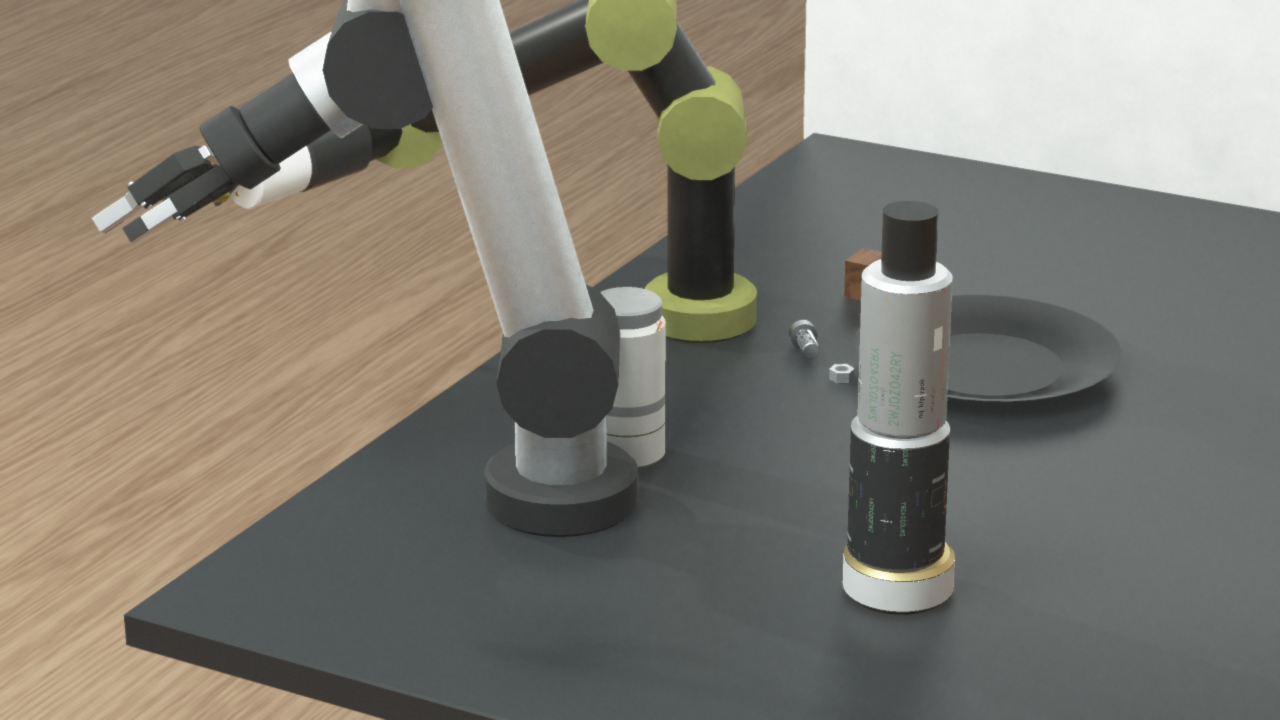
What's the distance from my viewpoint to the cylinder at (909, 241)?
Options: 298 cm | 207 cm | 144 cm
-> 207 cm
Is the distance from the camera to the can at (897, 499) smaller than the distance from the camera to the nut at (841, 373)?
Options: Yes | No
-> Yes
distance camera point (915, 538)
Options: 215 cm | 448 cm | 1936 cm | 931 cm
-> 215 cm
what's the real distance the plate at (1023, 349) to point (935, 332)
Options: 55 cm | 27 cm | 13 cm | 112 cm
-> 55 cm
